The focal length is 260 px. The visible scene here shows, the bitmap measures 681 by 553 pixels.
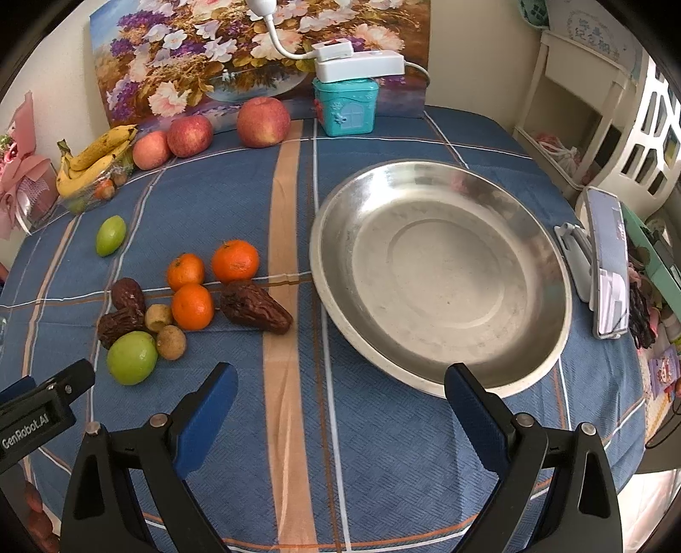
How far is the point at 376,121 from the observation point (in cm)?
34.0

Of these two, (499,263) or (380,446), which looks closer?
(380,446)

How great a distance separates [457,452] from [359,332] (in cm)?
10.8

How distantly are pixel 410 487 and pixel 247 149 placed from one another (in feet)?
1.315

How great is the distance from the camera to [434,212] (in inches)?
9.35

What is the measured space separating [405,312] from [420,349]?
0.029 meters

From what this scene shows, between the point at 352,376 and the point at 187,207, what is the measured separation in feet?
0.816

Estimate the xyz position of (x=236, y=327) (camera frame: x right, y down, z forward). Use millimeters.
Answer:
(-77, 27, 184)

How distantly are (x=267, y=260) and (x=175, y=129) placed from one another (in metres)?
0.283

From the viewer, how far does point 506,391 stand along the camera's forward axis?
4.99 inches

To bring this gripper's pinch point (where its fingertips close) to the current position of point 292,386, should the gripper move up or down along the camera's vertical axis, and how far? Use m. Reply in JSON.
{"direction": "down", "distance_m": 0.026}

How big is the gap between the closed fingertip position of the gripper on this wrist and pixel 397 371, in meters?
0.033

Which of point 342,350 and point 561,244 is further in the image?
point 561,244

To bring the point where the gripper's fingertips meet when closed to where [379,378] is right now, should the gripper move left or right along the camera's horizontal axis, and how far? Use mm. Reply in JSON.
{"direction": "right", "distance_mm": 25}

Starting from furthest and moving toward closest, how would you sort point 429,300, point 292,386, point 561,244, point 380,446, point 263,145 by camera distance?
point 263,145, point 561,244, point 429,300, point 292,386, point 380,446

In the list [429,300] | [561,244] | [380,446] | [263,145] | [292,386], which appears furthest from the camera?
[263,145]

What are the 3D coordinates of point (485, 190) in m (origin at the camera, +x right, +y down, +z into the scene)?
(0.152, -0.106, 0.226)

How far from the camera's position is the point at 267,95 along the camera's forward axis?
30.8 centimetres

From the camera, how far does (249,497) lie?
0.408ft

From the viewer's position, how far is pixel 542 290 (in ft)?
0.602

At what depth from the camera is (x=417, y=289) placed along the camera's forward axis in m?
0.198

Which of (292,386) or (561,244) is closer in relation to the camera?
(292,386)

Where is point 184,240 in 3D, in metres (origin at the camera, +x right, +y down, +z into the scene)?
(-0.156, -0.052, 0.226)

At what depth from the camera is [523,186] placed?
0.271 metres

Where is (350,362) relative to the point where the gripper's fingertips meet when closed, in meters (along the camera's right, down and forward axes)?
(0.006, 0.011, 0.042)

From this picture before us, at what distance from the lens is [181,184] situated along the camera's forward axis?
0.270 metres

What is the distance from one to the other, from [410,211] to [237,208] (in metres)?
0.172
